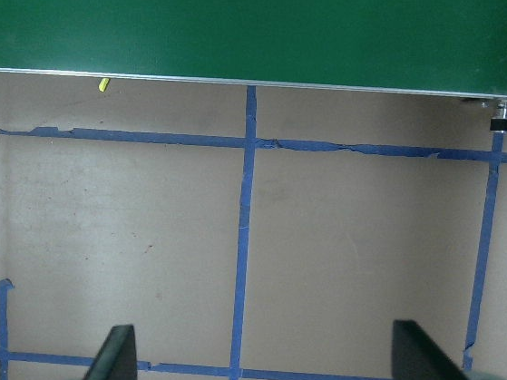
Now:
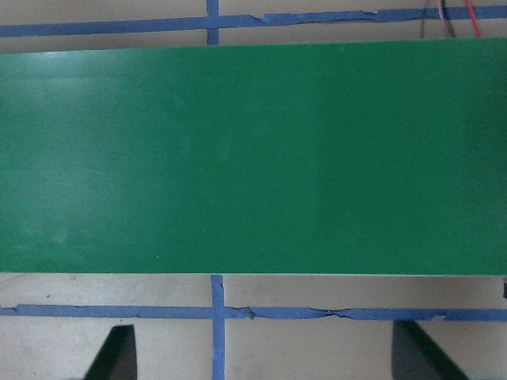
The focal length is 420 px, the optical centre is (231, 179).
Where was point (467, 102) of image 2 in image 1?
out of view
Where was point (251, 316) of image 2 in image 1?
[278, 147]
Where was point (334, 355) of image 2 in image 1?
[344, 182]
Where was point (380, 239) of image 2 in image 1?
[400, 59]
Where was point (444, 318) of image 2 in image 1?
[438, 156]
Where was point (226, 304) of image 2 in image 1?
[257, 136]
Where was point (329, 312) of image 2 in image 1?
[343, 146]
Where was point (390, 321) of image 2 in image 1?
[393, 156]
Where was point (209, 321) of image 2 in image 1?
[242, 150]
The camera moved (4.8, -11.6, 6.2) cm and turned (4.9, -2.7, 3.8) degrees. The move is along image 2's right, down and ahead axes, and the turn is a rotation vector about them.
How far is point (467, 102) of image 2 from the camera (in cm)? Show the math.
Same point in image 1: out of view, so can't triangulate
Estimated depth ≈ 26.8 cm
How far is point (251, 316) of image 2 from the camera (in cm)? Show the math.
Same point in image 1: (278, 147)
Lens distortion: small
Corrected for the turn = (278, 147) rotated by (-4.9, 2.7, -3.8) degrees = (297, 179)
Parallax in y = 179 - 316 = -137 px
Pixels from centre = 179 - 179 = 0 px
Depth = (focal length · move down - pixels from centre · move ahead) / parallax = (420 · (-11.6) - 0 · 6.2) / (-137) = (-4872 - 0) / (-137) = -4872 / (-137) = 35.6 cm
